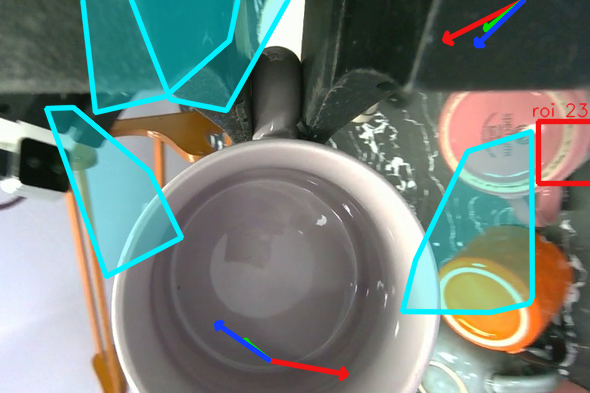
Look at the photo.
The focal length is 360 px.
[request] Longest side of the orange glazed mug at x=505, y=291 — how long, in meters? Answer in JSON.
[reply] {"estimate_m": 0.114}
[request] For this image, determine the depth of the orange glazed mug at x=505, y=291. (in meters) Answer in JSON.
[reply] {"estimate_m": 0.274}
